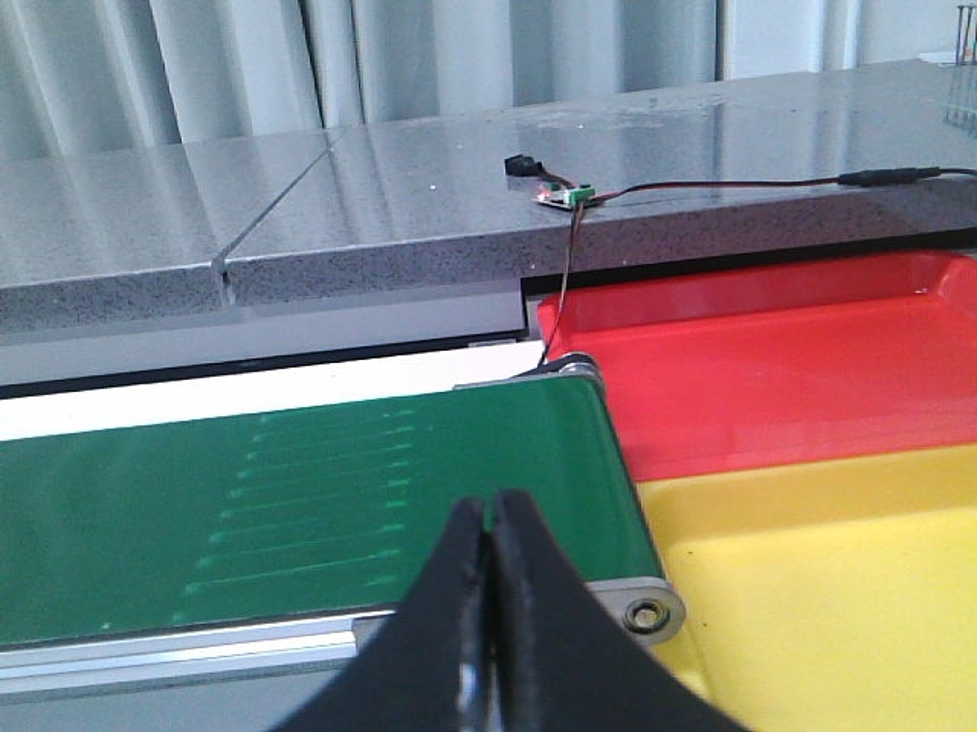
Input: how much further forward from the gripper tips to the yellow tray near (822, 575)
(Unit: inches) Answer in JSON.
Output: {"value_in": 7.4}
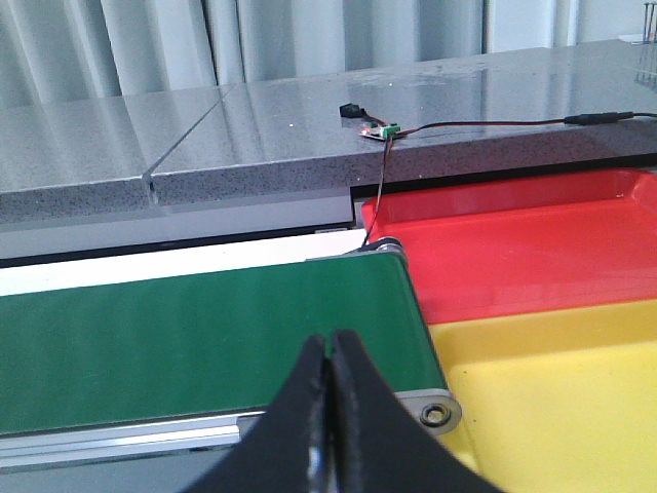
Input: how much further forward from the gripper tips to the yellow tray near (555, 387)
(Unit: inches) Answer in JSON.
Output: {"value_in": 7.4}
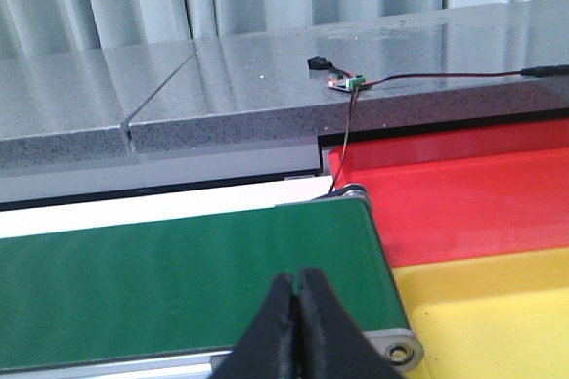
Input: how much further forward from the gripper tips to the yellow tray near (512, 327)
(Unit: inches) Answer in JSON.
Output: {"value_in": 7.3}
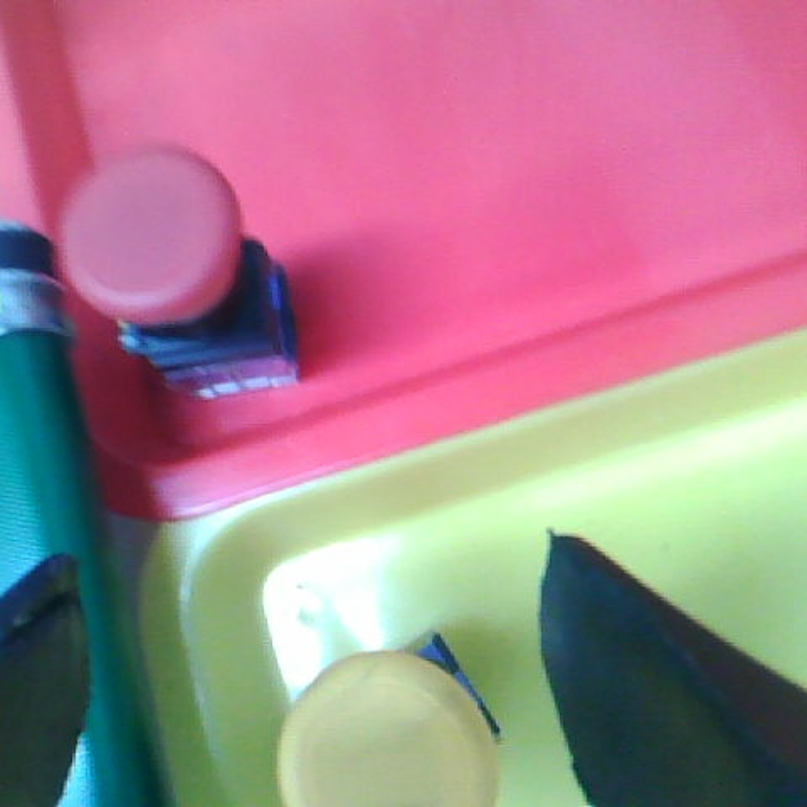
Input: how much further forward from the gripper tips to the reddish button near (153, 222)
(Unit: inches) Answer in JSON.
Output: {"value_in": 2.9}
